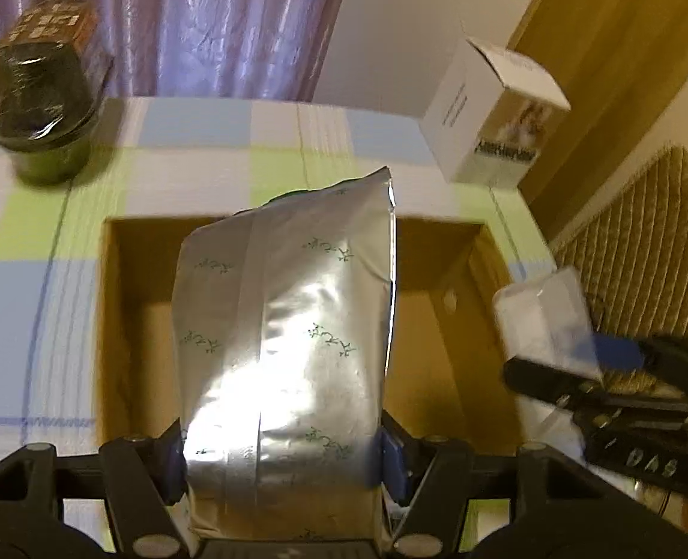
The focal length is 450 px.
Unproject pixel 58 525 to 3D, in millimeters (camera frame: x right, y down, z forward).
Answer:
(-45, 39, 53)

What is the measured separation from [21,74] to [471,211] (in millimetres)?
599

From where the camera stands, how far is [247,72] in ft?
5.030

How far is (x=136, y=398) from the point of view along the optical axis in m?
0.369

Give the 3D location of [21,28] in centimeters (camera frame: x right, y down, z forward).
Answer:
(-33.9, -28.9, 34.0)

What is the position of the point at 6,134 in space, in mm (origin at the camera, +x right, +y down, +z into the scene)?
(-347, -163, 358)

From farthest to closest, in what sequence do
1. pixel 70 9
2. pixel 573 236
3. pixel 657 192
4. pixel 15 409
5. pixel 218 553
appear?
pixel 573 236, pixel 657 192, pixel 70 9, pixel 15 409, pixel 218 553

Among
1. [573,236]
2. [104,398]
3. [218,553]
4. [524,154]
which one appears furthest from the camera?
[573,236]

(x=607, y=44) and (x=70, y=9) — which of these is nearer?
(x=70, y=9)

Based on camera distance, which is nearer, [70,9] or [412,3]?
[70,9]

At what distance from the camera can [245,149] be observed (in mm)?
587

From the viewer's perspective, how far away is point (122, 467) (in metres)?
0.076

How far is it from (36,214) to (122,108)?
0.222m

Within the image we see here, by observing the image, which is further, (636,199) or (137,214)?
(636,199)

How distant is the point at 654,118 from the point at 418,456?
117.8 centimetres

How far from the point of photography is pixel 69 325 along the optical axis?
38.8 centimetres

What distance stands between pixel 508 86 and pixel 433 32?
44.6cm

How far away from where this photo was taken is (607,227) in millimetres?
999

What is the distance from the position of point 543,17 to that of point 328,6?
3.219 feet

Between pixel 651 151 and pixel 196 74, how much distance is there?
149.3cm

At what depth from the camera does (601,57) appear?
699mm

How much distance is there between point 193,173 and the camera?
0.540m

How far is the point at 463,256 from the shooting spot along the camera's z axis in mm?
477
